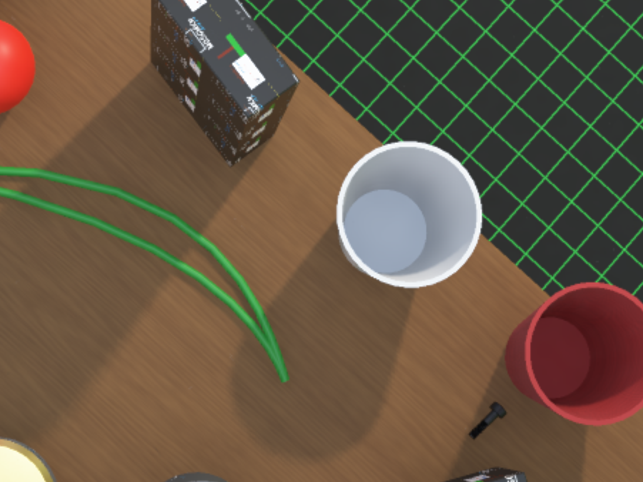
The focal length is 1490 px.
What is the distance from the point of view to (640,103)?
185.6 centimetres

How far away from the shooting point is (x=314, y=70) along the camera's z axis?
181.2cm

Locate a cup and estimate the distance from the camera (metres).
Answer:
(588, 354), 0.986 metres

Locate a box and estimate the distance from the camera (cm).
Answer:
(218,60), 80.3 cm

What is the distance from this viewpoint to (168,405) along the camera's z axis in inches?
37.58

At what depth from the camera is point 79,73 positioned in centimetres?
97.0

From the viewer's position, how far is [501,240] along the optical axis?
1817 millimetres

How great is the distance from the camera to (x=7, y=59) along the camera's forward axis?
0.91m

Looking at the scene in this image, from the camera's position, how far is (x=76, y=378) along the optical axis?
950 mm

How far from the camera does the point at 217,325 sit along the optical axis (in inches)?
37.93
